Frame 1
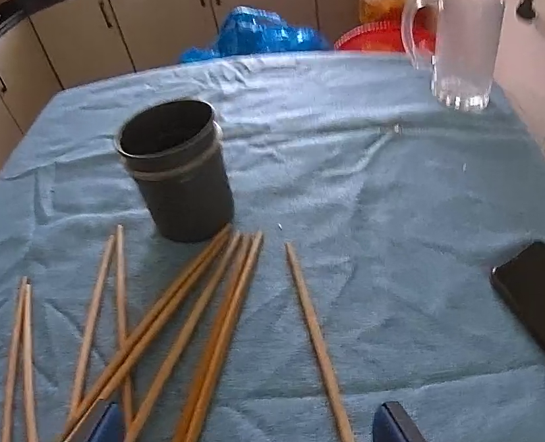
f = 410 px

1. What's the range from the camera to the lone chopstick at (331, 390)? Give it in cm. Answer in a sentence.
The lone chopstick at (331, 390) appears at a camera distance of 24.5 centimeters.
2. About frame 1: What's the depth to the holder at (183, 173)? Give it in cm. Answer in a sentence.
The holder at (183, 173) is at a depth of 29.3 centimeters.
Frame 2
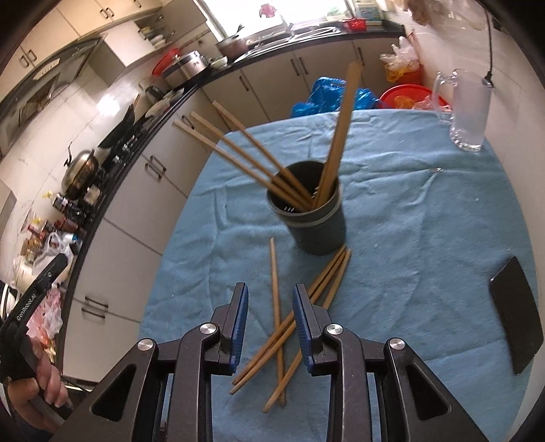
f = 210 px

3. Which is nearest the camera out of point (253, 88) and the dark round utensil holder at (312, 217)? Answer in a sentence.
Of point (253, 88) and the dark round utensil holder at (312, 217), the lower depth value goes to the dark round utensil holder at (312, 217).
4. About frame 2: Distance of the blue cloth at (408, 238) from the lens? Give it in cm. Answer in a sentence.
The blue cloth at (408, 238) is at a depth of 23.4 centimeters.
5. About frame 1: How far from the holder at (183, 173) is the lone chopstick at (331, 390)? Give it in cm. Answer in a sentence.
The 3D distance between the lone chopstick at (331, 390) and the holder at (183, 173) comes to 18.5 centimeters.
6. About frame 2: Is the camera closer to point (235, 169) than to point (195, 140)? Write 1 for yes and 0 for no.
1
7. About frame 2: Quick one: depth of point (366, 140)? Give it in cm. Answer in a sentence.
The camera's distance to point (366, 140) comes out to 34.3 centimeters.
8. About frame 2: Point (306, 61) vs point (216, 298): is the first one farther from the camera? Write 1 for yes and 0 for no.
1
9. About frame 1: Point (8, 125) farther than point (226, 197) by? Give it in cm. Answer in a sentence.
The depth of point (8, 125) exceeds that of point (226, 197) by 87.0 centimeters.
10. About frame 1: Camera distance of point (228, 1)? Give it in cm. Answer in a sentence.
Relative to the camera, point (228, 1) sits at a depth of 131.0 centimeters.
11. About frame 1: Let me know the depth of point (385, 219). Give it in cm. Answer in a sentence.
The depth of point (385, 219) is 34.7 centimeters.
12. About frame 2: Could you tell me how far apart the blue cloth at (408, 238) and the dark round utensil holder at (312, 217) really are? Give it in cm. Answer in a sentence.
The straight-line distance between the blue cloth at (408, 238) and the dark round utensil holder at (312, 217) is 14.9 centimeters.
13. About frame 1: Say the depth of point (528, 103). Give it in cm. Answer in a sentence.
The camera is separated from point (528, 103) by 61.6 centimeters.
